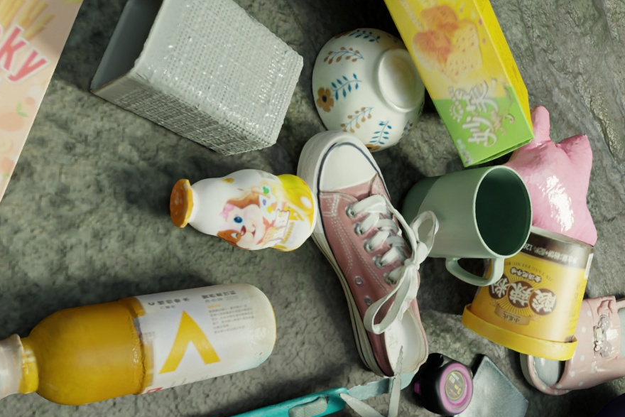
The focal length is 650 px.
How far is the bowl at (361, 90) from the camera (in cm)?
59.5
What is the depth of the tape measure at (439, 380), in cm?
65.9
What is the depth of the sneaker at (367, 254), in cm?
57.8
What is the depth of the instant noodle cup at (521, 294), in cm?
66.4
